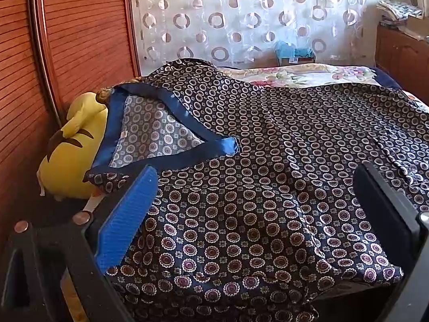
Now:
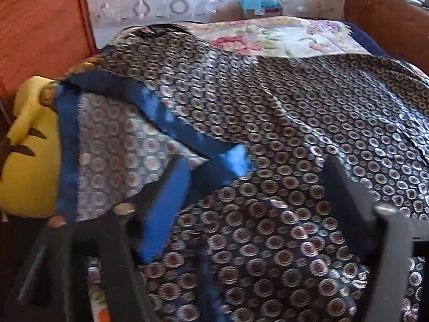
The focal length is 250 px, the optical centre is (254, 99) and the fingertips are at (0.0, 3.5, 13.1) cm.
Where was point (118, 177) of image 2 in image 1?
[144, 146]
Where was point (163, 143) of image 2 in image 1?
[178, 128]
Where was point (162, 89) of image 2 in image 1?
[184, 98]
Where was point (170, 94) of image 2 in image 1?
[189, 101]
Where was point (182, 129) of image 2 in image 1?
[193, 122]
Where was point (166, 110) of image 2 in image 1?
[185, 110]
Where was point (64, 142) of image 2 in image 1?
[109, 124]
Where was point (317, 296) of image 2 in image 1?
[264, 235]
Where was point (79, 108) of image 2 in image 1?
[126, 104]
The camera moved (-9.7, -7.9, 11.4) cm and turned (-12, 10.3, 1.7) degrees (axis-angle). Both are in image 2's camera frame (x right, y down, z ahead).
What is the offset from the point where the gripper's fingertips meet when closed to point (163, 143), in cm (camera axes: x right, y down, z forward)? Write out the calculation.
Same point in image 1: (178, 128)
Lens distortion: small
Corrected for the turn = (178, 128) rotated by (12, -10.3, -1.7) degrees = (126, 79)
Disparity in y = 79 - 143 = -64 px
Pixels from centre = 79 - 99 = -20 px
Depth = (focal length * move down - pixels from centre * move ahead) / disparity = (250 * (-7.9) - (-20) * 11.4) / (-64) = (-1975 - (-228)) / (-64) = -1747 / (-64) = 27.3 cm
Right of the camera: about -10.5 cm
Down from the camera: about 5.1 cm
From the fingertips = (right, down, depth) - fingertips = (-10.5, 5.1, 27.3) - (0.0, 3.5, 13.1) = (-10.5, 1.6, 14.2) cm
Is that point where the fingertips would close? no
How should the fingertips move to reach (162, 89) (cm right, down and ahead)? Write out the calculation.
Same point in image 1: (184, 98)
Lens distortion: small
Corrected for the turn = (184, 98) rotated by (12, -10.3, -1.7) degrees = (129, 46)
Disparity in y = 46 - 89 = -43 px
Pixels from centre = 46 - 99 = -53 px
Depth = (focal length * move down - pixels from centre * move ahead) / disparity = (250 * (-7.9) - (-53) * 11.4) / (-43) = (-1975 - (-604.2)) / (-43) = -1370.8 / (-43) = 31.9 cm
Right of the camera: about -12.3 cm
Down from the camera: about -1.3 cm
From the fingertips = (right, down, depth) - fingertips = (-12.3, -1.3, 31.9) - (0.0, 3.5, 13.1) = (-12.3, -4.8, 18.8) cm
Is that point where the fingertips would close? no
